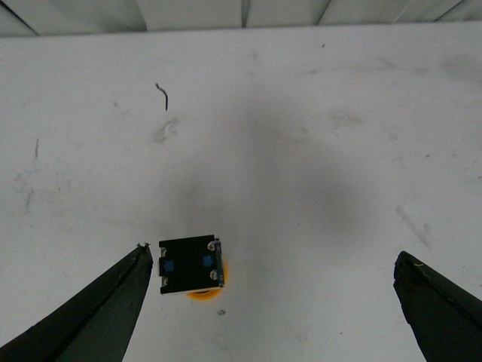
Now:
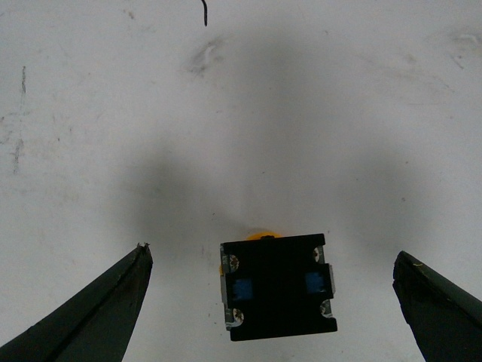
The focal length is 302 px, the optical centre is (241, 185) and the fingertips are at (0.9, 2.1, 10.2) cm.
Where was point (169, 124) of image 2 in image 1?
[139, 177]
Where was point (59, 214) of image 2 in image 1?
[57, 241]
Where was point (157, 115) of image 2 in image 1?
[130, 171]
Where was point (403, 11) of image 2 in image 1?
[298, 99]
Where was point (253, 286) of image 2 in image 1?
[174, 264]
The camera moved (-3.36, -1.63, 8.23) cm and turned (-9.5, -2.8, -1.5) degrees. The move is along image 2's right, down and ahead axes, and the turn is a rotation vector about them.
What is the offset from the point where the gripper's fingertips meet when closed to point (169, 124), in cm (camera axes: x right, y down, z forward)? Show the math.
Same point in image 1: (139, 177)
Lens distortion: small
Corrected for the turn = (139, 177) rotated by (9.5, 2.8, 1.5) degrees = (154, 124)
Shift in x = 154 - 169 = -15 px
Pixels from centre = 154 - 241 = -87 px
Depth = (focal length * move right - pixels from centre * move ahead) / shift = (302 * (-3.36) - (-87) * 8.23) / (-15) = (-1014.72 - (-716.01)) / (-15) = -298.71 / (-15) = 19.9 cm
Right of the camera = (x - centre x) * depth / focal length = (169 - 241) * 19.9 / 302 = -4.7 cm
Down from the camera = (y - centre y) * depth / focal length = (124 - 185) * 19.9 / 302 = -4.0 cm
Offset = (right, down, depth) - fingertips = (-4.7, -4.0, 19.9) - (0.9, 2.1, 10.2) = (-5.6, -6.1, 9.7) cm
Between the fingers? no
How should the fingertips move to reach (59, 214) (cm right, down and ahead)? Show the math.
Same point in image 1: (57, 241)
Lens distortion: small
Corrected for the turn = (57, 241) rotated by (9.5, 2.8, 1.5) degrees = (79, 185)
Shift in y = 185 - 214 = -29 px
Pixels from centre = 185 - 185 = 0 px
Depth = (focal length * move down - pixels from centre * move ahead) / shift = (302 * (-1.63) - 0 * 8.23) / (-29) = (-492.26 - 0) / (-29) = -492.26 / (-29) = 17.0 cm
Right of the camera ~ -10.4 cm
Down from the camera ~ 1.7 cm
Offset = (right, down, depth) - fingertips = (-10.4, 1.7, 17.0) - (0.9, 2.1, 10.2) = (-11.3, -0.4, 6.8) cm
Between the fingers? no
